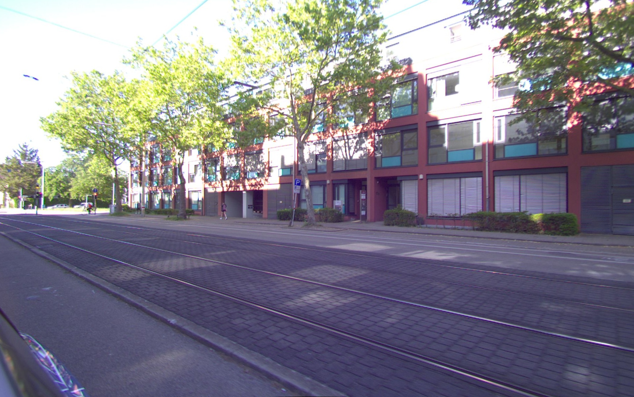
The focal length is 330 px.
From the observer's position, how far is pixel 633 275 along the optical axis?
6.42 metres

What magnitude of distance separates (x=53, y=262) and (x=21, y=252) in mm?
3241

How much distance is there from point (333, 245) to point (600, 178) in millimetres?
13248

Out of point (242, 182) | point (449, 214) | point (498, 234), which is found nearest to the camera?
point (498, 234)

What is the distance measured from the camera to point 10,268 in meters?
7.54

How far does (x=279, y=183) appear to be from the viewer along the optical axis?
29603 mm

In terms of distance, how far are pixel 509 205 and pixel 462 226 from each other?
2.54 m

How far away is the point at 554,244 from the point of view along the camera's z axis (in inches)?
475

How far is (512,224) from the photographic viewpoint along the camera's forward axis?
1587 centimetres

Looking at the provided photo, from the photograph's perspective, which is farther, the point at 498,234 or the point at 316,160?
the point at 316,160

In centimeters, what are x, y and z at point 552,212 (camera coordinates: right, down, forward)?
(1160, 70, 1589)

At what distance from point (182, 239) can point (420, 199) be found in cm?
1431

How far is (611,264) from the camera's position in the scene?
308 inches

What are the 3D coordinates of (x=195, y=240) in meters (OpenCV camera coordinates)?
(-4.25, 1.52, 12.04)

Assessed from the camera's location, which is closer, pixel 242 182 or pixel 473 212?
pixel 473 212

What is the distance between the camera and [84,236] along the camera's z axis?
44.5 ft

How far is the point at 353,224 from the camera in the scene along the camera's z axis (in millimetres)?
21754

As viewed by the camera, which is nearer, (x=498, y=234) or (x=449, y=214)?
(x=498, y=234)

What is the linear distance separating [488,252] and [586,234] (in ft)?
25.6

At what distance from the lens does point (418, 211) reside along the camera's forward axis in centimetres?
2072

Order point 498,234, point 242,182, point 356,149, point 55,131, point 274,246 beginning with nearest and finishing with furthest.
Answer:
point 274,246 → point 498,234 → point 356,149 → point 242,182 → point 55,131

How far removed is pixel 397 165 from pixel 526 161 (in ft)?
24.1

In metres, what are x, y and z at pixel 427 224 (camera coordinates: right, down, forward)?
(6.55, 1.48, 18.77)
